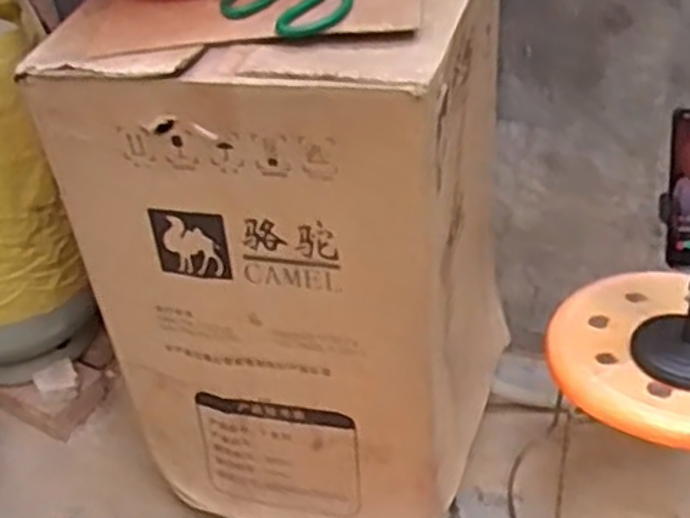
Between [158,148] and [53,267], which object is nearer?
[158,148]

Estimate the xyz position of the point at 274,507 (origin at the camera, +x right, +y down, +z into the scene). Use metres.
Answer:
(-0.091, 0.314, 1.164)

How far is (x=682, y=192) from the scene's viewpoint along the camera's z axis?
95.6 cm

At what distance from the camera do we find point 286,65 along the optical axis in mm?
806

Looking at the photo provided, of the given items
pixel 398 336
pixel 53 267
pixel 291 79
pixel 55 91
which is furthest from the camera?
pixel 53 267

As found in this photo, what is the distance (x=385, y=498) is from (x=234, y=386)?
0.23 meters

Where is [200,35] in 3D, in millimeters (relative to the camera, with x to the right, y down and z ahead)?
(-138, -212, 848)

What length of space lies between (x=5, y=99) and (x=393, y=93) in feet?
1.98

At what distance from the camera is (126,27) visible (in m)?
0.89

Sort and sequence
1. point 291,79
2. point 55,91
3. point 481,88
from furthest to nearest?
point 481,88
point 55,91
point 291,79

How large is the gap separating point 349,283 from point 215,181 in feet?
0.55

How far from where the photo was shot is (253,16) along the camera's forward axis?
0.86m

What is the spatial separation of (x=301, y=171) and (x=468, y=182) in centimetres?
37.0

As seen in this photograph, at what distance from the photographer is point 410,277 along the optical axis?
90.3 centimetres

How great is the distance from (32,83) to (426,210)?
1.300 feet

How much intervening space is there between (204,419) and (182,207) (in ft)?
1.03

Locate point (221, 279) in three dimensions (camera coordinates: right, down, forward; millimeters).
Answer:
(-133, 21, 968)

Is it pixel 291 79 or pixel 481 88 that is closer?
pixel 291 79

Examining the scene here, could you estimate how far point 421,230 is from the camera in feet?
2.83

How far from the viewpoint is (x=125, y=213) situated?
950 mm

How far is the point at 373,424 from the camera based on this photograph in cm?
104.3

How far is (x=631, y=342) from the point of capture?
3.566ft

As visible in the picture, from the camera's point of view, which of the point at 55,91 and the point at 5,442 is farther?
the point at 5,442
